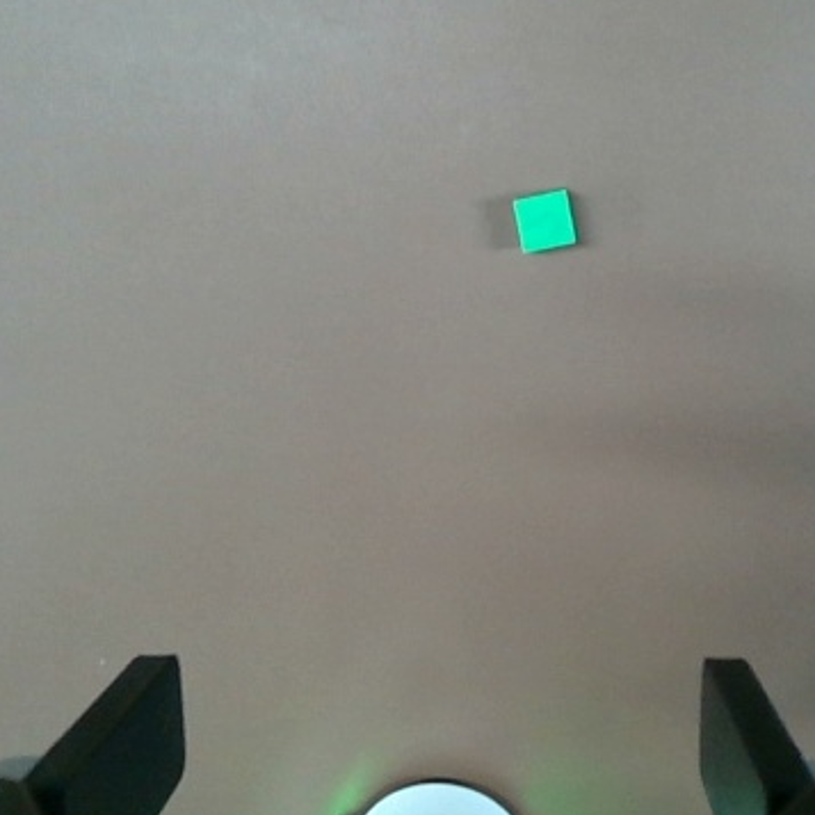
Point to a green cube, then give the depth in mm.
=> (546, 224), 570 millimetres
